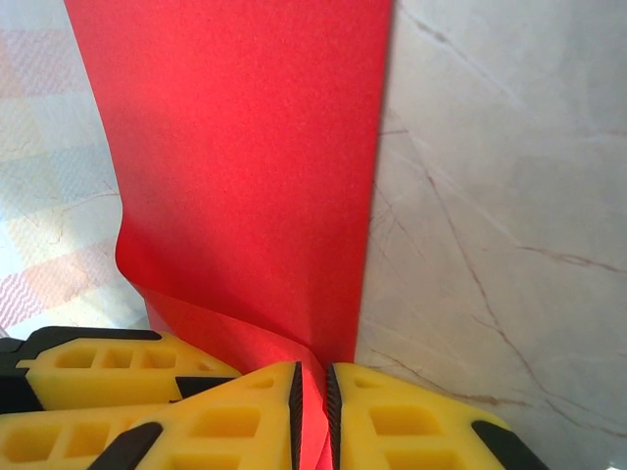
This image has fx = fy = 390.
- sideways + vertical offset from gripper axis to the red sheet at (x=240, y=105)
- 0.015 meters to the left, then 0.062 meters up
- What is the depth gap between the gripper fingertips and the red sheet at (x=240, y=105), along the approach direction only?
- 0.014 meters
